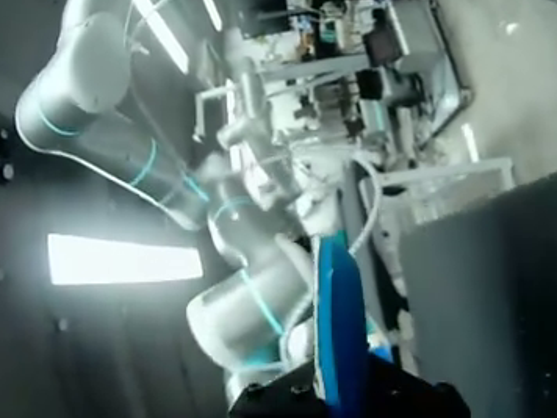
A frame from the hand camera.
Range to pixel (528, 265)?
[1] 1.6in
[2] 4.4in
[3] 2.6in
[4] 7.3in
4
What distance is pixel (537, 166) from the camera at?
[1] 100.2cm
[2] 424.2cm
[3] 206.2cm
1
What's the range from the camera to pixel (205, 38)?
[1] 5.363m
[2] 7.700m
1
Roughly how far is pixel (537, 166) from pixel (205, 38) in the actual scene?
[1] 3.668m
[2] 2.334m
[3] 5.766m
3
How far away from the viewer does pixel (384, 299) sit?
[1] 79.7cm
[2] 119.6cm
2
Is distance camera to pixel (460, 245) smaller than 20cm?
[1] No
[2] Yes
1
